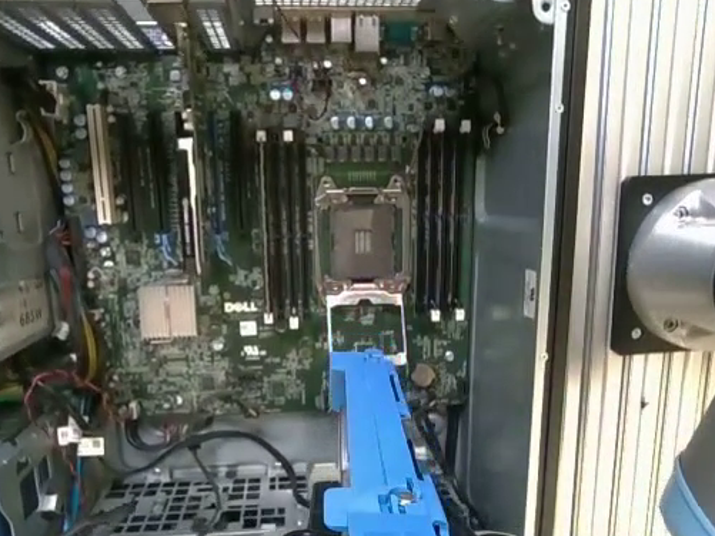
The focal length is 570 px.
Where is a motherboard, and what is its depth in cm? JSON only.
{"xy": [267, 203], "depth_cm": 44.7}
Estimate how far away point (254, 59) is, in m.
0.424
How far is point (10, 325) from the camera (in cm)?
37.1
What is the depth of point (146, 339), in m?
0.467
